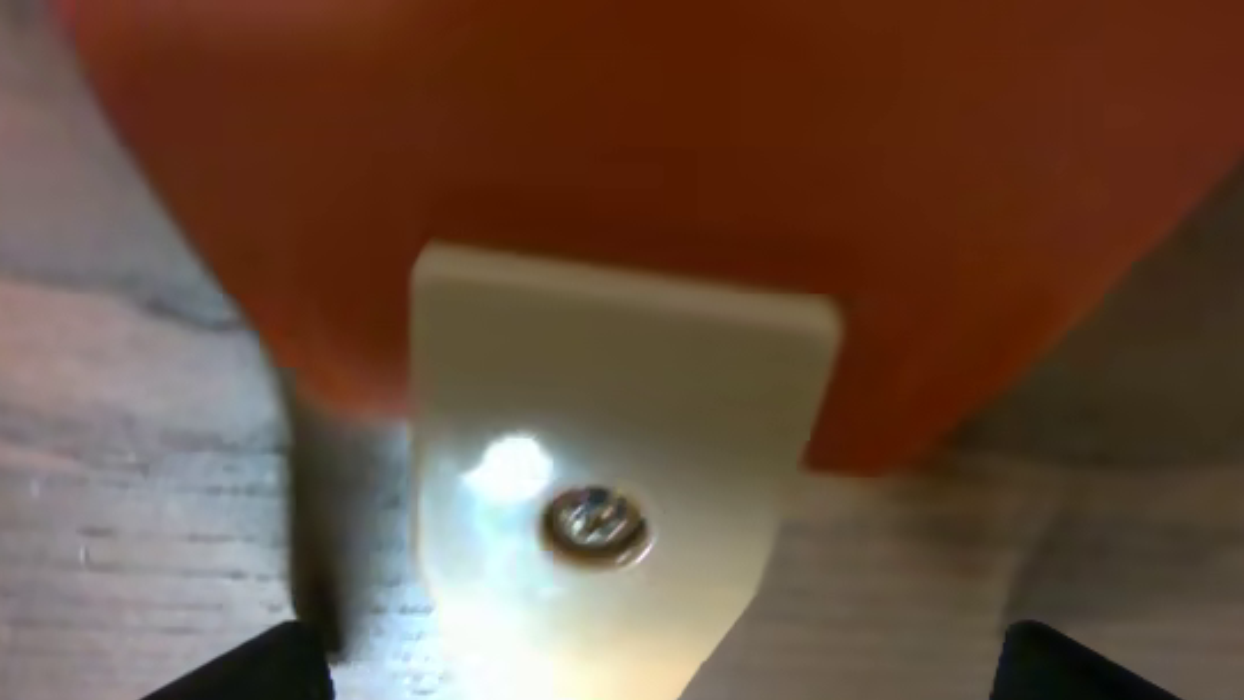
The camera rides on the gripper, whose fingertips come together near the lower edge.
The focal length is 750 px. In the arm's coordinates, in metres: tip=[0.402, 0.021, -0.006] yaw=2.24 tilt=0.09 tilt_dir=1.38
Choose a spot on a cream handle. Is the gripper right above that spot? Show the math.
Cream handle: pixel (616, 529)
Where the gripper would land: (654, 683)
Gap right in the image ≈ -0.004 m
Gap up in the image ≈ 0.032 m
Image right, in the arm's axes = (cos(yaw), sin(yaw)) = (cos(2.24), sin(2.24)) = (-0.620, 0.784)
Image up, in the arm's axes = (-sin(yaw), cos(yaw)) = (-0.784, -0.620)
Move = gap right * image right + gap up * image up = -0.004 * (-0.620, 0.784) + 0.032 * (-0.784, -0.620) = (-0.023, -0.023) m
Goal = tip + move = (0.402, 0.021) + (-0.023, -0.023) = (0.379, -0.002) m
Distance to move = sqrt((-0.023)^2 + (-0.023)^2) = 0.033 m
Lined up (within 0.02 m)? 0.033 >= 0.02, so no
